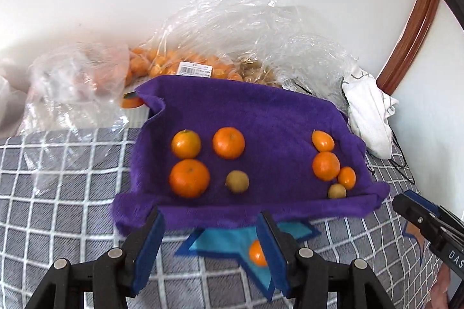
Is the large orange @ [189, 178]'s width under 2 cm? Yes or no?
No.
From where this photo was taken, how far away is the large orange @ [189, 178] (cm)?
19.3 cm.
